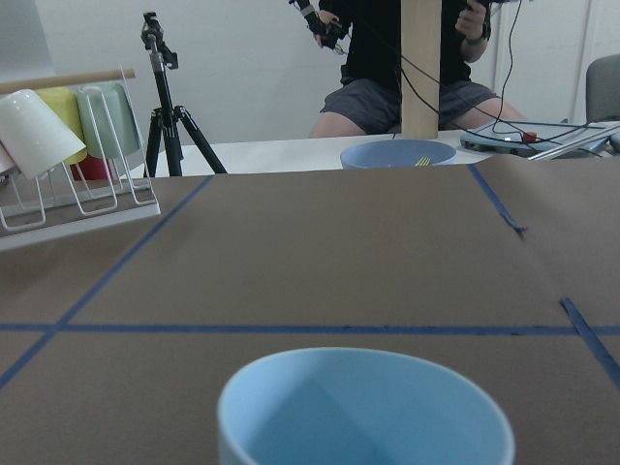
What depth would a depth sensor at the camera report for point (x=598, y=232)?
0.469 meters

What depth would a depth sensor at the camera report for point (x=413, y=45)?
1.155 meters

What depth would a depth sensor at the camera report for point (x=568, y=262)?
0.416 meters

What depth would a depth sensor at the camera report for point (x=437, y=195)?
0.626 meters

